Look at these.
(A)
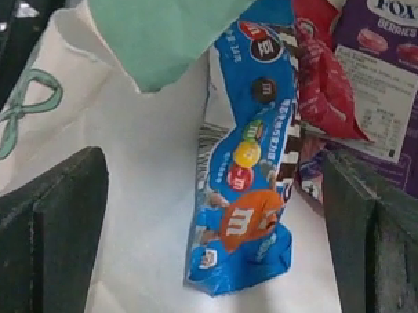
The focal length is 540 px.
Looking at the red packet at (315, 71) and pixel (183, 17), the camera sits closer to pixel (183, 17).
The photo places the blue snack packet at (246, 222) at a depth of twenty-two centimetres.
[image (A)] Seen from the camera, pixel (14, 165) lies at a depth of fourteen centimetres.
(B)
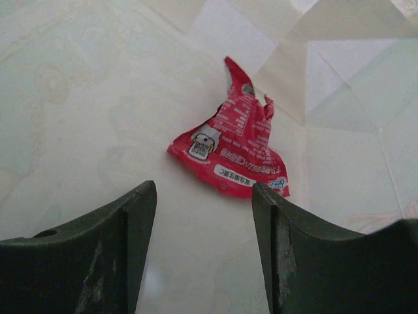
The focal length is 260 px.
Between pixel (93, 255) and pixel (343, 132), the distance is twenty-nine centimetres.
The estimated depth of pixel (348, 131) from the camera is thirty centimetres.
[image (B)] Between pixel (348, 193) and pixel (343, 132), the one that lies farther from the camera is pixel (343, 132).
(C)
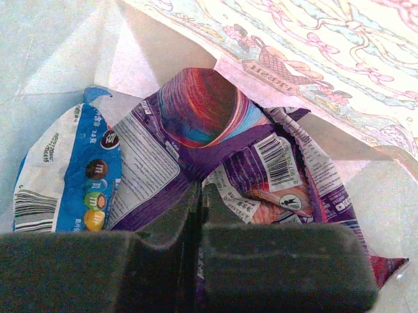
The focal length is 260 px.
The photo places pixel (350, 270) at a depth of three centimetres.
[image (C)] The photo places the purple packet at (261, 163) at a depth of fifteen centimetres.
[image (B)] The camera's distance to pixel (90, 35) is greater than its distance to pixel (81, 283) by seventeen centimetres.
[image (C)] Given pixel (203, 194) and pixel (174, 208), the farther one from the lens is pixel (203, 194).
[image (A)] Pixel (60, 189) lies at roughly eleven centimetres from the camera.
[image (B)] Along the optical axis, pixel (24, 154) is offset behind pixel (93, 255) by nine centimetres.
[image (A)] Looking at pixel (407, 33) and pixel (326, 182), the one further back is pixel (407, 33).
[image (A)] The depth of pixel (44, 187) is eleven centimetres.
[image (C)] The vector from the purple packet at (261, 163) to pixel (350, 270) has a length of twelve centimetres.
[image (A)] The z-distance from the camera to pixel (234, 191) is twenty-one centimetres.
